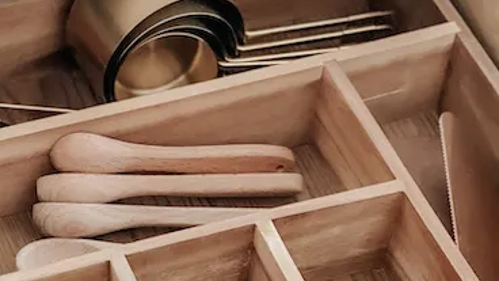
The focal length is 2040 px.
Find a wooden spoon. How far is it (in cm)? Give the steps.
Position in the image: (166, 185)
Endpoints: (38, 188), (301, 185)
Size in pixels = sqrt((301 - 38)**2 + (188 - 185)**2) = 263 px
True size ~ 12.7 cm
Distance from the camera = focal length * true size / size in pixels = 2040 * 12.7 / 263 = 98.5 cm
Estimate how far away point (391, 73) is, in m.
1.005
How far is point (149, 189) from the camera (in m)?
0.986
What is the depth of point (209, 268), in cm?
96.1
